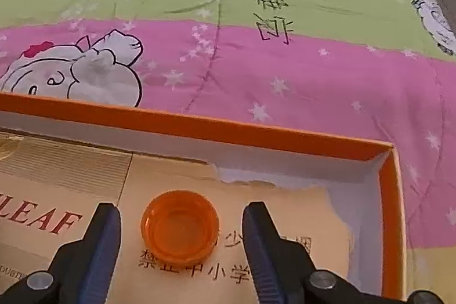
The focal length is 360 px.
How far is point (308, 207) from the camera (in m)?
0.146
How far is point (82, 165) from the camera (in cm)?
16.6
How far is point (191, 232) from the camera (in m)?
0.140
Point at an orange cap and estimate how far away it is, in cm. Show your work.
Location: (180, 227)
Edge pixels: (142, 237), (219, 221)
Span in the image = √((219 - 142)² + (237 - 221)²) = 79 px
True span ≈ 3.1 cm
Depth = focal length · true span / span in the image = 360 · 3.1 / 79 = 14.1 cm
